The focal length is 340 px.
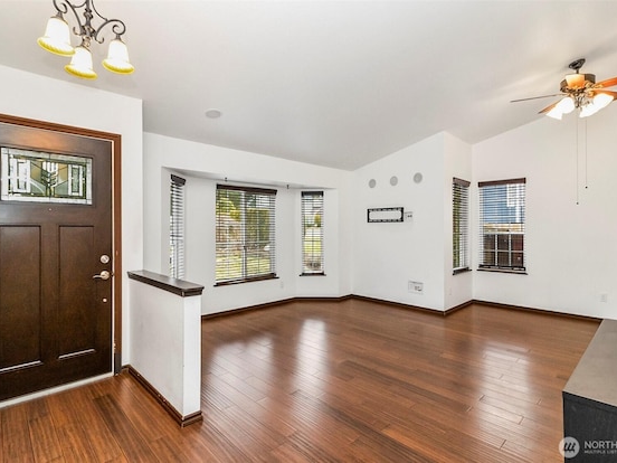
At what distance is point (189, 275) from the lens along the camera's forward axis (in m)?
4.85

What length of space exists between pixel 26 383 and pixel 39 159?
71.0 inches

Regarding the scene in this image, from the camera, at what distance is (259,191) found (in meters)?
5.78

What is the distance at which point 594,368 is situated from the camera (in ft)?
3.72

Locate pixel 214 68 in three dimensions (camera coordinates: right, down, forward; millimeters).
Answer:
(-834, -1431, 2930)

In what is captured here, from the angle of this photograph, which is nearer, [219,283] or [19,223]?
[19,223]

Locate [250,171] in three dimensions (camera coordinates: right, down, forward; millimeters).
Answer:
(-877, -906, 5054)

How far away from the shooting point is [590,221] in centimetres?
510

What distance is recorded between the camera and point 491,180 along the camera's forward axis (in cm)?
603

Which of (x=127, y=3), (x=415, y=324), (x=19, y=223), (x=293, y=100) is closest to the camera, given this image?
(x=127, y=3)

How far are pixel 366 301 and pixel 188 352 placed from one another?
4.46 m

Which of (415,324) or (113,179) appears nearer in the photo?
(113,179)

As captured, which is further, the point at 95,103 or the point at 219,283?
the point at 219,283

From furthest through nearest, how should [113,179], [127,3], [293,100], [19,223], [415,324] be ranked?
[415,324], [293,100], [113,179], [19,223], [127,3]

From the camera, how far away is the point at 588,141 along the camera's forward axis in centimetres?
510

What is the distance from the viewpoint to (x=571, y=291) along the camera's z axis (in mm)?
5277

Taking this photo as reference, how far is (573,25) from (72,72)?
4007 millimetres

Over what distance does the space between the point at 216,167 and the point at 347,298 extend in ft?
11.5

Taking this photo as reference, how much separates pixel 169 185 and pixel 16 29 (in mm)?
2277

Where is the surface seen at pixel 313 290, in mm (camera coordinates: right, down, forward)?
(89, 1123, 6418)

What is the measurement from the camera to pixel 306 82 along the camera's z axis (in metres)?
3.33

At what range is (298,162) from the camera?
5755mm

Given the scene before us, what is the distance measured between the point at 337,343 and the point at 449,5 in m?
3.45
